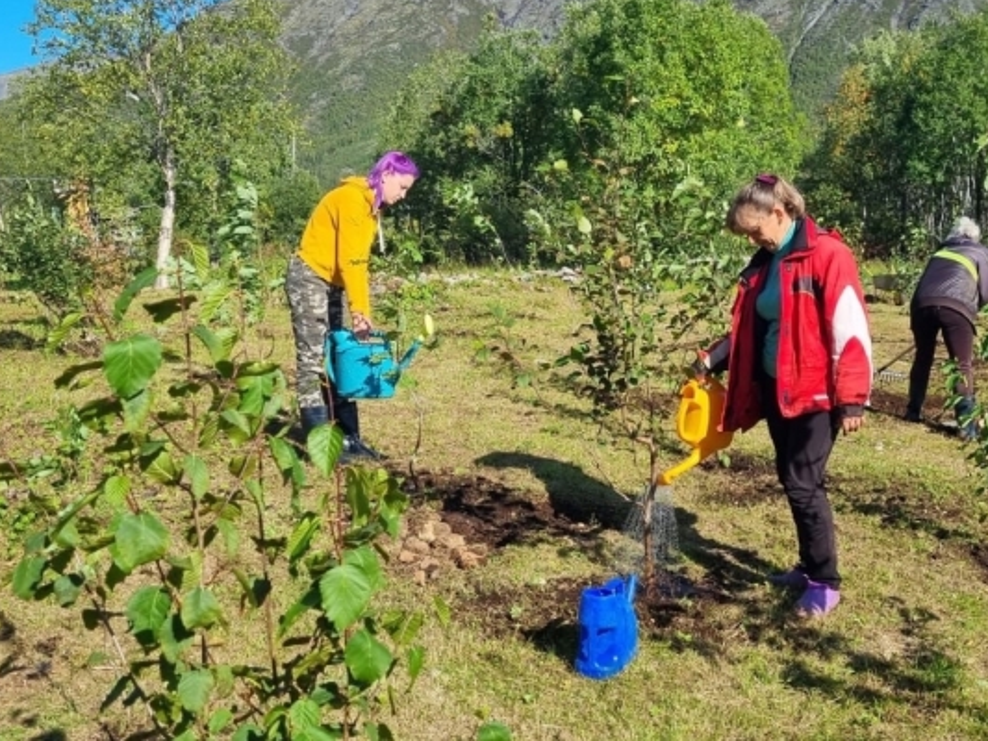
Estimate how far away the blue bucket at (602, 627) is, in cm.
367.0
